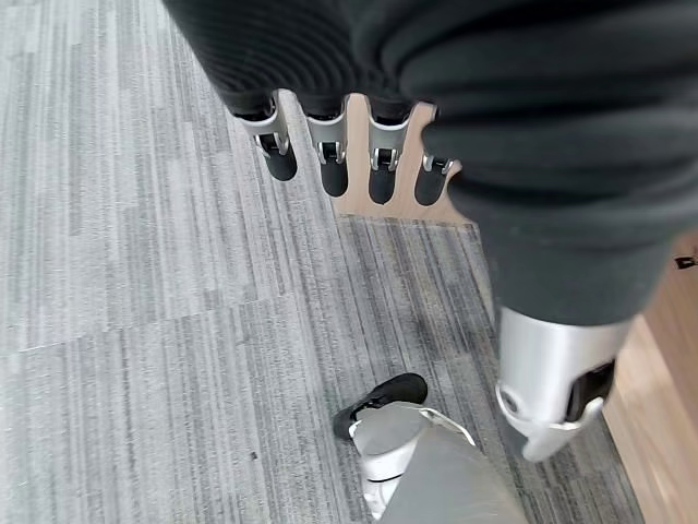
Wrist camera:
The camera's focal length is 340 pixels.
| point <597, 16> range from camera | 4.1 centimeters |
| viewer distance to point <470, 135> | 5.6 centimeters |
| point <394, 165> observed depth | 16.5 centimeters |
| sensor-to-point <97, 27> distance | 82.2 centimeters |
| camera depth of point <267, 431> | 59.2 centimeters |
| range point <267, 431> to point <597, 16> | 65.1 centimeters |
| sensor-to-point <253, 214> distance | 70.3 centimeters |
